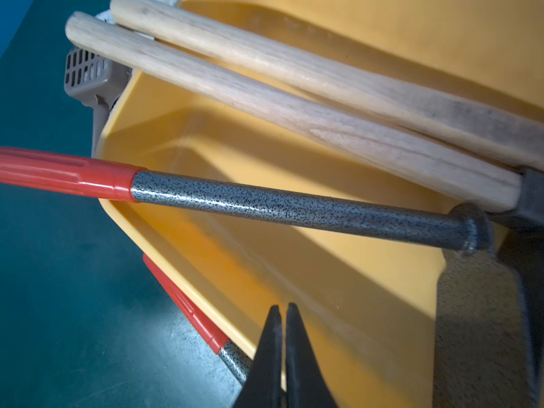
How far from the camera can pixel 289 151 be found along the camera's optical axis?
0.707ft

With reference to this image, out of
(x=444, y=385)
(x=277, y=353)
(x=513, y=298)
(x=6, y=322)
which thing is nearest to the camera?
(x=277, y=353)

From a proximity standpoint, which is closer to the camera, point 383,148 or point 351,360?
point 383,148

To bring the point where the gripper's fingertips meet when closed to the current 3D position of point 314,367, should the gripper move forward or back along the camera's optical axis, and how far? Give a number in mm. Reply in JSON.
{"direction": "back", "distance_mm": 25}

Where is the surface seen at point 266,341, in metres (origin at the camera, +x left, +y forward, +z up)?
(0.002, 0.082, -0.045)

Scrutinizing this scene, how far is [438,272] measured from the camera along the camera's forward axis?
0.175 metres

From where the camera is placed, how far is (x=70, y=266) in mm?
286

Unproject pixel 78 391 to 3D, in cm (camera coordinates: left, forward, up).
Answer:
(21.1, 26.0, -19.0)

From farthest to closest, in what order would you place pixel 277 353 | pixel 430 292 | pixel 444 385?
pixel 430 292, pixel 444 385, pixel 277 353

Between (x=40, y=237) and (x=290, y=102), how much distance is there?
0.366 meters

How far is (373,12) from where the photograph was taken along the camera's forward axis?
7.15 inches

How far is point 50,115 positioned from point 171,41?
0.977 feet

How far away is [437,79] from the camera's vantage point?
0.603 ft

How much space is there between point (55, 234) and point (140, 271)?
0.143m

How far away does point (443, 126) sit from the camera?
14.3 cm

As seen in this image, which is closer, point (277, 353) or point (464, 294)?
point (277, 353)

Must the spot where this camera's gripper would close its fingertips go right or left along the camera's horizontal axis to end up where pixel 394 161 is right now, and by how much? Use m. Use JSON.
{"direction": "right", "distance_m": 0.072}

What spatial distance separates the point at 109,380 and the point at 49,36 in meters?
0.470

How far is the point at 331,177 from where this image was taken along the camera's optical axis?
0.672 ft

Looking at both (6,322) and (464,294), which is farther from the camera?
(6,322)

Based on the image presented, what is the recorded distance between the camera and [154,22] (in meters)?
0.161

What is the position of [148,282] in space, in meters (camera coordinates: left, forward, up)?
(0.133, 0.252, -0.078)

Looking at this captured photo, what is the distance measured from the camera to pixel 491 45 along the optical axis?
153 mm

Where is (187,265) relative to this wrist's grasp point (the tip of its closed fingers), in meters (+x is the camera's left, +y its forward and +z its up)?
(0.066, 0.066, 0.008)

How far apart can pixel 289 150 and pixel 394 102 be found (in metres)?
0.094

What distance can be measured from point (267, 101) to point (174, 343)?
23.1 centimetres

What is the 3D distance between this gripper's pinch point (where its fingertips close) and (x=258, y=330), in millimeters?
57
